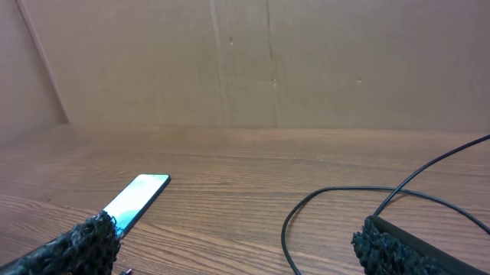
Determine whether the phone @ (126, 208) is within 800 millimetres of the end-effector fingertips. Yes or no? yes
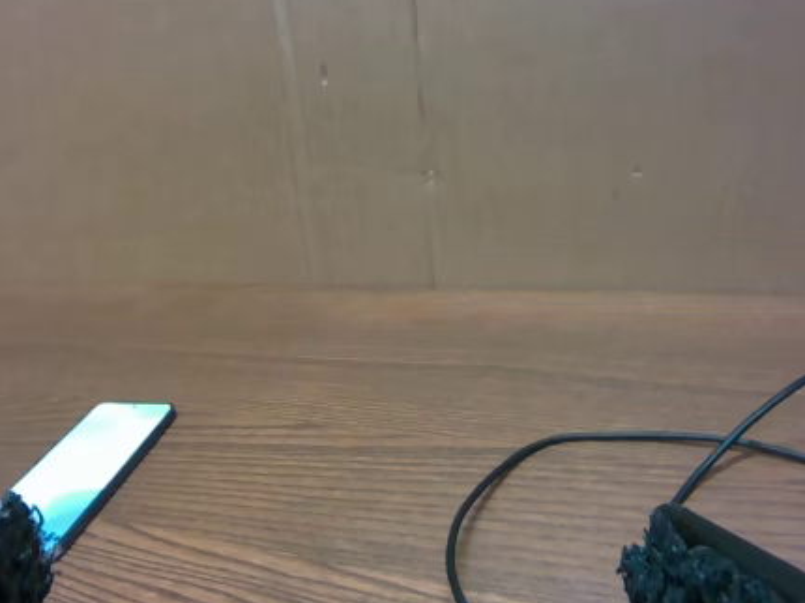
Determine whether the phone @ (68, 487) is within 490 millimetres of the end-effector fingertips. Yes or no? yes
